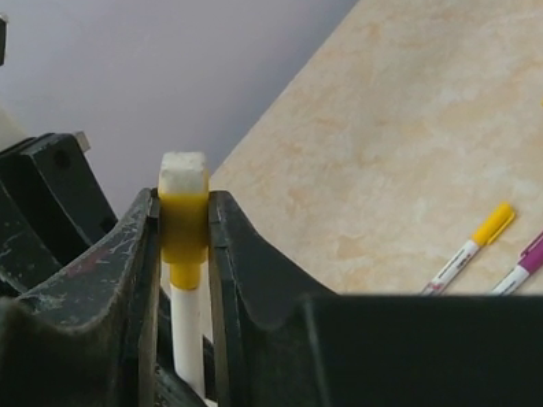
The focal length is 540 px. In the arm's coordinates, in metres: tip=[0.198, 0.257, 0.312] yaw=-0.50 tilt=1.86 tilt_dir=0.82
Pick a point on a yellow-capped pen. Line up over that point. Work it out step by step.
Yellow-capped pen: at (183, 182)
Going straight down, the gripper lands: below the image
Offset right in the image: about 0.006 m
Offset up in the image: about -0.007 m (measured parallel to the ground, though from here the point appears above the landing spot)
Image right, in the arm's axes = (cos(yaw), sin(yaw)) = (cos(-0.50), sin(-0.50)) = (0.878, -0.479)
Image up, in the arm's axes = (-sin(yaw), cos(yaw)) = (0.479, 0.878)
Move = offset right * image right + offset up * image up = 0.006 * (0.878, -0.479) + (-0.007) * (0.479, 0.878) = (0.002, -0.009) m
Target = tip + move = (0.198, 0.257) + (0.002, -0.009) = (0.200, 0.248) m
Length of the move = sqrt(0.002^2 + (-0.009)^2) = 0.009 m
Lined up to begin with (within 0.02 m)? 0.009 < 0.02, so yes
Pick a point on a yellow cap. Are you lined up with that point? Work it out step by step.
Yellow cap: at (494, 226)
Going straight down, the gripper lands: below the image
Offset right in the image: about 0.067 m
Offset up in the image: about 0.211 m
Image right, in the arm's axes = (cos(yaw), sin(yaw)) = (cos(-0.50), sin(-0.50)) = (0.878, -0.479)
Image up, in the arm's axes = (-sin(yaw), cos(yaw)) = (0.479, 0.878)
Move = offset right * image right + offset up * image up = 0.067 * (0.878, -0.479) + 0.211 * (0.479, 0.878) = (0.160, 0.153) m
Target = tip + move = (0.198, 0.257) + (0.160, 0.153) = (0.358, 0.410) m
Length of the move = sqrt(0.160^2 + 0.153^2) = 0.221 m
Lined up (within 0.02 m)? 0.221 >= 0.02, so no
